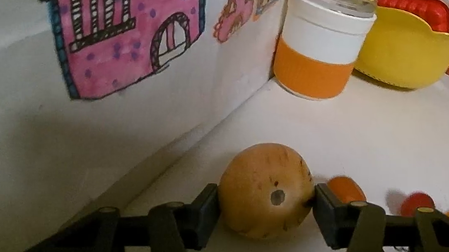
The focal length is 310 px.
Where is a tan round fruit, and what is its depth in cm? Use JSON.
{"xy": [267, 190], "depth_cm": 13.7}
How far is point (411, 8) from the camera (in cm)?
30.9
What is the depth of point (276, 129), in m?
0.241
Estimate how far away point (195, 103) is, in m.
0.159
